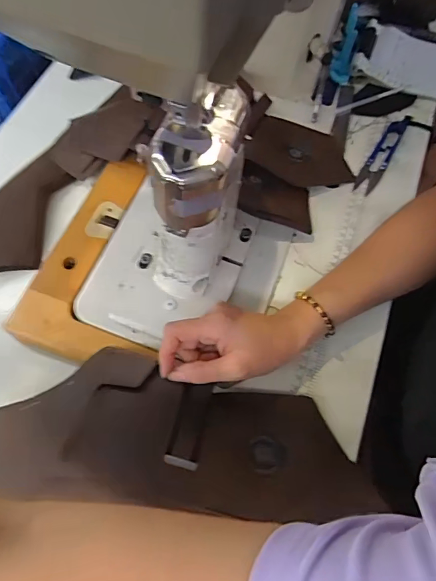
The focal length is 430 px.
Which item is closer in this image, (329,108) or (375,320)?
(375,320)

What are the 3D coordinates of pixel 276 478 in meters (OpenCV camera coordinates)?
(0.048, 0.155, 0.352)

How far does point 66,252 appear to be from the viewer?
439 millimetres

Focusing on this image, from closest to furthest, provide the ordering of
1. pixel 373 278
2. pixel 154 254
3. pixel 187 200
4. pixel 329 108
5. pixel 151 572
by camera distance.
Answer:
pixel 151 572
pixel 187 200
pixel 373 278
pixel 154 254
pixel 329 108

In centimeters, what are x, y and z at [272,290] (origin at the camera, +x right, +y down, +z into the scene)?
(5.6, 0.0, 43.9)

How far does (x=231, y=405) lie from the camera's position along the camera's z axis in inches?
14.84

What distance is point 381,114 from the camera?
0.537 meters

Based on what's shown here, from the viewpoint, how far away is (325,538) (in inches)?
6.98

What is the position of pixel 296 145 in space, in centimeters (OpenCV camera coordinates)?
(9.2, -17.0, 50.4)

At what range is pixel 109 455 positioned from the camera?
35.2 centimetres

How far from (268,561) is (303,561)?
0.014m

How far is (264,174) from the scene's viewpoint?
449 millimetres

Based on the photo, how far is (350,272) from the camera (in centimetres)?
40.1

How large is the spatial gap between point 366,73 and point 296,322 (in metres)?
0.366

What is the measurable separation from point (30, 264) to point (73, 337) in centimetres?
11.2

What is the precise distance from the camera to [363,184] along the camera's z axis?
0.491 m

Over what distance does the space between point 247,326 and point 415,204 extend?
21.2 cm

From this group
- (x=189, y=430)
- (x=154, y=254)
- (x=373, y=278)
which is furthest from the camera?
(x=154, y=254)

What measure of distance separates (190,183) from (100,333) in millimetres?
195

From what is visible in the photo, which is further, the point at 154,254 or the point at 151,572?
the point at 154,254

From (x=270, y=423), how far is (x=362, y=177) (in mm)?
299

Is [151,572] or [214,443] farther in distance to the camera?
[214,443]

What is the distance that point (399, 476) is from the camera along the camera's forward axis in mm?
349
